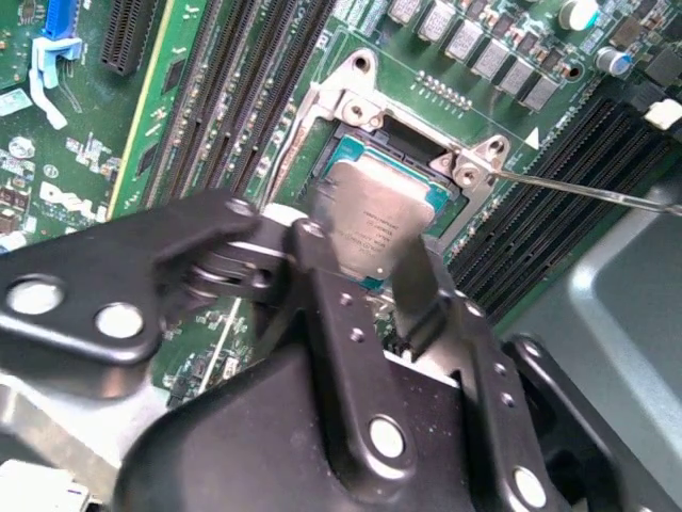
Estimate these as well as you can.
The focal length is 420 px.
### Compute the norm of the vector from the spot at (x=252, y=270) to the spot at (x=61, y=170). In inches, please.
It's about 4.0 inches.

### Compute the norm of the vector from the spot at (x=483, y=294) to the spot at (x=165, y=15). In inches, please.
It's about 6.1 inches.

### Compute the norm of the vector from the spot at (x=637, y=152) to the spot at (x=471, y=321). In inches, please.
It's about 3.9 inches.

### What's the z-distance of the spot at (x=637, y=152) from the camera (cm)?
About 14.9 centimeters from the camera.

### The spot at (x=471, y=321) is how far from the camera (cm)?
11.0 centimeters or so.

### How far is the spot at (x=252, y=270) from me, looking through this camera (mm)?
That's 106 millimeters.

